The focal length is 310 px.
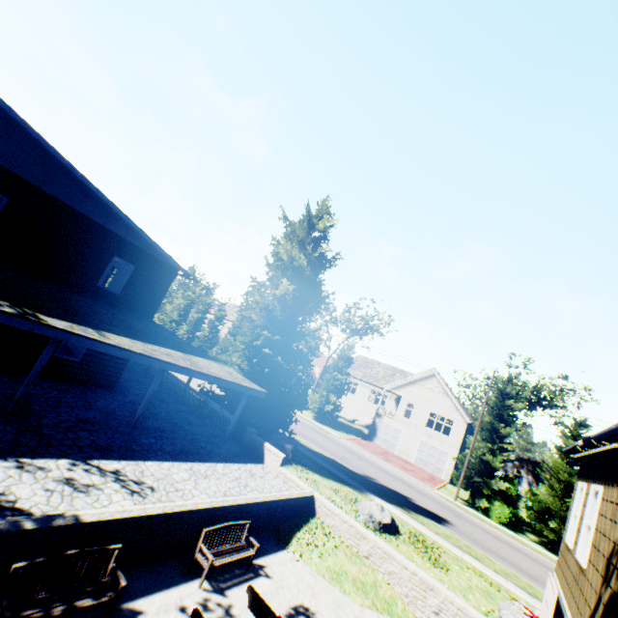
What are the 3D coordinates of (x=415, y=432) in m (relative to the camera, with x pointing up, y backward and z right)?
(-14.64, -36.75, 12.69)

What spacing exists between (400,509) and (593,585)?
44.0ft

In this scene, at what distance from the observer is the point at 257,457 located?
1530 cm

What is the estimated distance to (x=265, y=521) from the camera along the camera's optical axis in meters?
10.9

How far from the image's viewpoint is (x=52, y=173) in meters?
12.3

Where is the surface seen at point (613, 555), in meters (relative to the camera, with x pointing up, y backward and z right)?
(-3.81, -4.78, 4.71)

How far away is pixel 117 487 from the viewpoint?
26.8 feet

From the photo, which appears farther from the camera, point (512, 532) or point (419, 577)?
point (512, 532)

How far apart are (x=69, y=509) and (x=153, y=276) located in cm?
1151

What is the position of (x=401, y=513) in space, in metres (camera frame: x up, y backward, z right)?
(-10.93, -16.53, 4.93)

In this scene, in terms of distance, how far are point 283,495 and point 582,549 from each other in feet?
28.1

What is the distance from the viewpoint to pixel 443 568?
12422mm

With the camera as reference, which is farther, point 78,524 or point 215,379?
point 215,379

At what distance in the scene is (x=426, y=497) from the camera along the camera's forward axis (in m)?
23.4

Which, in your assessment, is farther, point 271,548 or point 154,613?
point 271,548

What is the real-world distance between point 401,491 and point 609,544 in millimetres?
19243

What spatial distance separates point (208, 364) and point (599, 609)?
45.9 feet

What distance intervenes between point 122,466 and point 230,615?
193 inches

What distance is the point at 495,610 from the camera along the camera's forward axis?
11.3 m

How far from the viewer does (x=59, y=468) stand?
7855 mm

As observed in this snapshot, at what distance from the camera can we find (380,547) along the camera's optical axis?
11.2 meters

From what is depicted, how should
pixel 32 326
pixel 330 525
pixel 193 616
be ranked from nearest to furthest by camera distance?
1. pixel 193 616
2. pixel 32 326
3. pixel 330 525

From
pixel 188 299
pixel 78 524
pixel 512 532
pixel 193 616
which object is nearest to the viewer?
pixel 193 616
